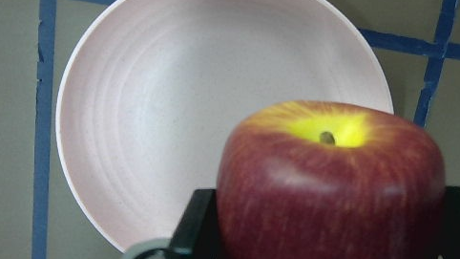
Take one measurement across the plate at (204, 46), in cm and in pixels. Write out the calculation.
Actual size ~ 18.1 cm
Edges: (61, 163), (336, 8)
Size in the image = sqrt((336 - 61)**2 + (163 - 8)**2) = 316 px
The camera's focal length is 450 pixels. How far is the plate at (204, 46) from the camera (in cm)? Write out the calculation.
Depth = focal length * actual size / size in the image = 450 * 18.1 / 316 = 25.8 cm
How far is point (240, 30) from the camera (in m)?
0.27
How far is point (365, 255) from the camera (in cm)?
11.4
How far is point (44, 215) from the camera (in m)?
0.30
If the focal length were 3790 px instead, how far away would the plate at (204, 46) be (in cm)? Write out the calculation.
Depth = focal length * actual size / size in the image = 3790 * 18.1 / 316 = 217.1 cm
